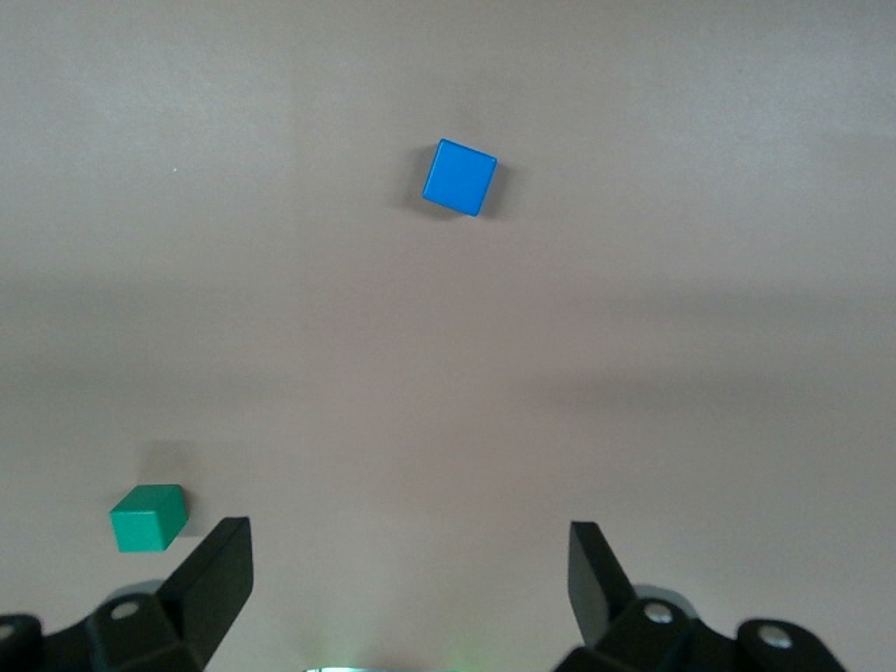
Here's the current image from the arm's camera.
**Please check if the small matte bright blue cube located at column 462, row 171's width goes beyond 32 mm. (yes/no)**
Yes.

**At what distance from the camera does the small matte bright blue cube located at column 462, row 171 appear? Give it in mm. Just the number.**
443

